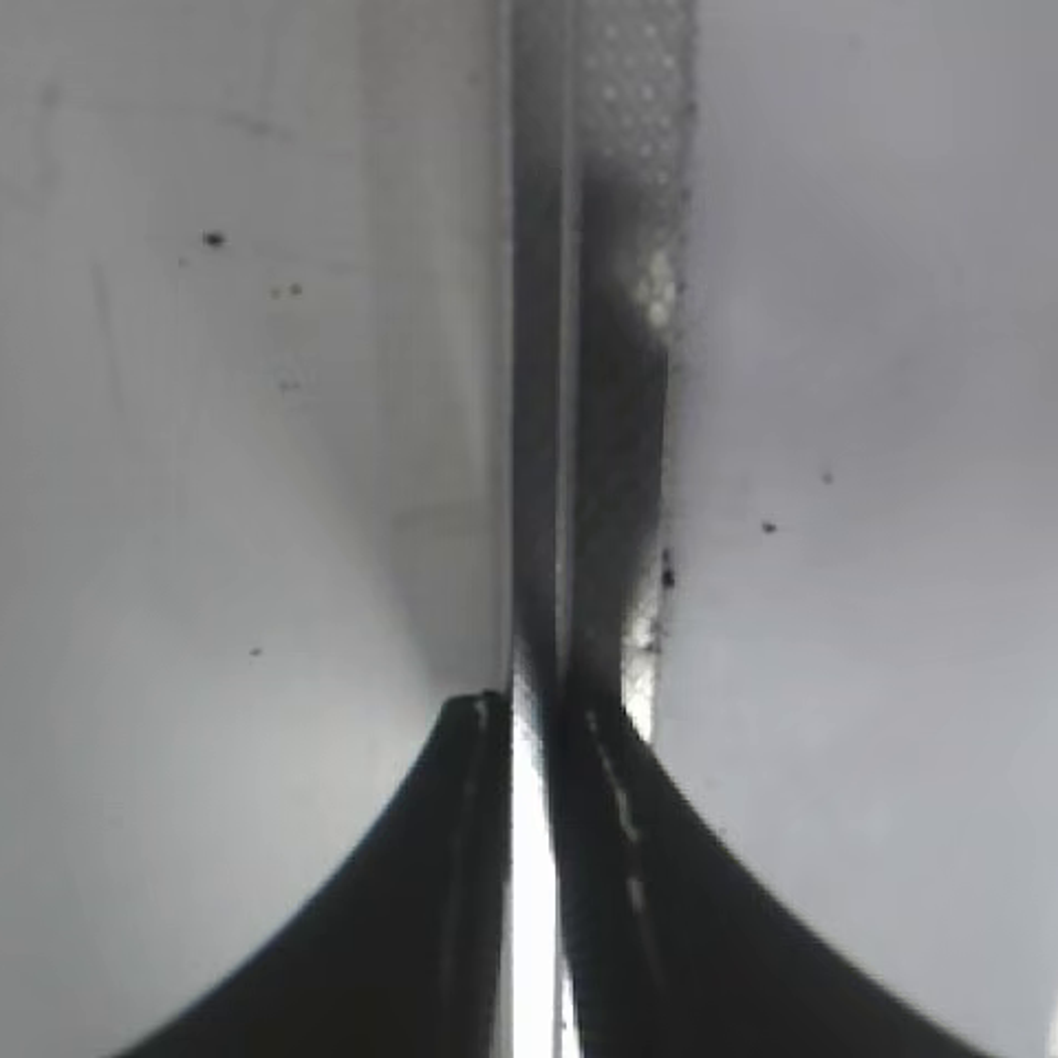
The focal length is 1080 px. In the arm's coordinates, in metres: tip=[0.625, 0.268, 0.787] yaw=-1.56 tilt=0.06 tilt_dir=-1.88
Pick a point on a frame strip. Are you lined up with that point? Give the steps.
Frame strip: at (607, 331)
Where the gripper would land: (518, 790)
Error right in the picture ≈ 0.008 m
Error up in the picture ≈ 0.053 m
Picture right, in the arm's axes = (cos(yaw), sin(yaw)) = (cos(-1.56), sin(-1.56)) = (0.011, -1.000)
Picture up, in the arm's axes = (-sin(yaw), cos(yaw)) = (1.000, 0.011)
Move = error right · picture right + error up · picture up = 0.008 · (0.011, -1.000) + 0.053 · (1.000, 0.011) = (0.053, -0.007) m
New position = tip + move = (0.625, 0.268) + (0.053, -0.007) = (0.678, 0.261) m
Distance to move = √(0.053² + (-0.007)²) = 0.053 m
Lined up (within 0.02 m)? 0.053 ≥ 0.02, so no
